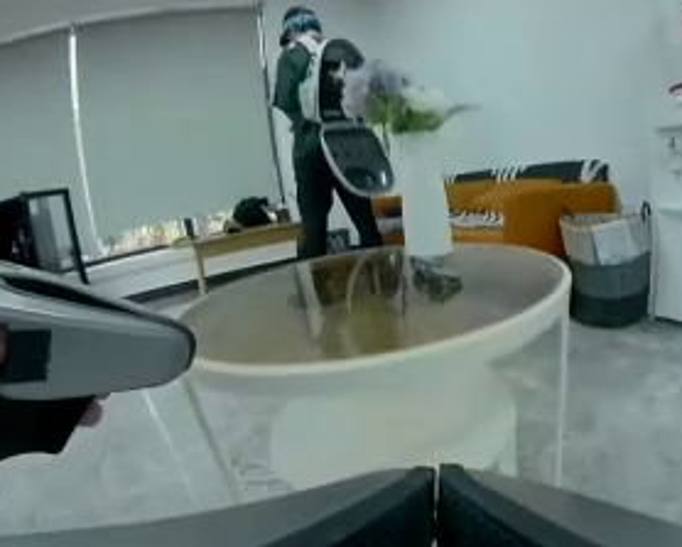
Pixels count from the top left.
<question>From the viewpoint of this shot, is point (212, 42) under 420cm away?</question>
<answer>yes</answer>
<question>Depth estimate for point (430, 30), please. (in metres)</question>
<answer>It's 2.564m away.</answer>
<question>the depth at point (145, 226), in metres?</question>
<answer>Close to 3.360m.</answer>
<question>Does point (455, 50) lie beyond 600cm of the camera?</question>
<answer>no</answer>
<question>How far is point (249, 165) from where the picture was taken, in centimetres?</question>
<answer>Maybe 352.3cm.</answer>
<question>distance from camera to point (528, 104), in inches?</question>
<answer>It's roughly 72.9in from the lens.</answer>
